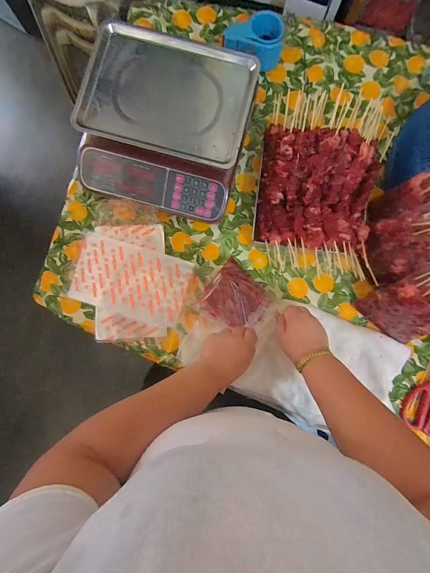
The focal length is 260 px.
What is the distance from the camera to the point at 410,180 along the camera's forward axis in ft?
1.717

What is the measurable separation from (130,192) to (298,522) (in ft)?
1.927

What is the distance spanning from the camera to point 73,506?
22.2cm

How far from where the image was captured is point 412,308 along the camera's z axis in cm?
49.1

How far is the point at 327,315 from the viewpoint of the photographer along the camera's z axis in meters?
0.585

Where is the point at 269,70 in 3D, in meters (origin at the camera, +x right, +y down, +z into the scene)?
(0.131, -0.522, 0.634)

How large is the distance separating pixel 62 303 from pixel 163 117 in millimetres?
450

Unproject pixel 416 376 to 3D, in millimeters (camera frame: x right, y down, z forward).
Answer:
(444, 199, 579)

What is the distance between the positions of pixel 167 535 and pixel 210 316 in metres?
0.424

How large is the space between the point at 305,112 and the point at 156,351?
67.7cm

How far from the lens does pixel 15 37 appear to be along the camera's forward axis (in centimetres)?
134.3

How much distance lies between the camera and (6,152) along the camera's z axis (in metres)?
1.253

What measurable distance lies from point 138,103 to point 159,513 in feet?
2.106

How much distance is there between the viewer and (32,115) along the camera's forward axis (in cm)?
135.7

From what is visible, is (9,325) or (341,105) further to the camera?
(9,325)

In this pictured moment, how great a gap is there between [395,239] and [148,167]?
0.516m

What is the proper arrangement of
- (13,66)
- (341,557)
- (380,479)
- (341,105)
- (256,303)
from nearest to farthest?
(341,557)
(380,479)
(256,303)
(341,105)
(13,66)

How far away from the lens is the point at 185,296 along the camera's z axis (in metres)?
0.585

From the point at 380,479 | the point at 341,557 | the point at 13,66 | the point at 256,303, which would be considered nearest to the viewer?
the point at 341,557

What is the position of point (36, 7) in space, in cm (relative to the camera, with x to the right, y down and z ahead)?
(-57.7, -90.1, 84.8)

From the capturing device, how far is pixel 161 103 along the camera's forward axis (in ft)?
1.766

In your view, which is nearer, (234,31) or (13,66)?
(234,31)
